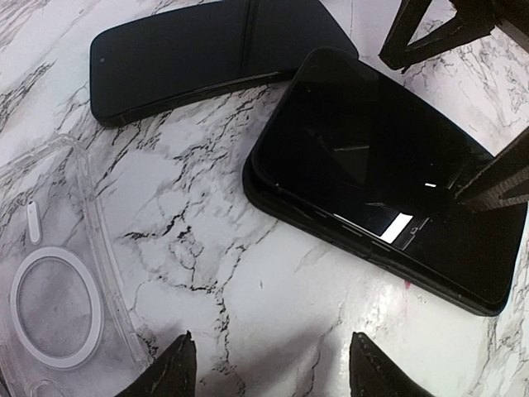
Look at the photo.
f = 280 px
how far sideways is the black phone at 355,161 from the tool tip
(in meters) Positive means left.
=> -0.032
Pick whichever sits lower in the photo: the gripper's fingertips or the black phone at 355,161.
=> the gripper's fingertips
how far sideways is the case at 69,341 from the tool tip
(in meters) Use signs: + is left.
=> +0.088
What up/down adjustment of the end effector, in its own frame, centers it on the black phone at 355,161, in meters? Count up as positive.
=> +0.059
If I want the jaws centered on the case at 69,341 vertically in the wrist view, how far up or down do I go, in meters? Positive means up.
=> -0.004
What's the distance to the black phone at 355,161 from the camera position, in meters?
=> 0.104
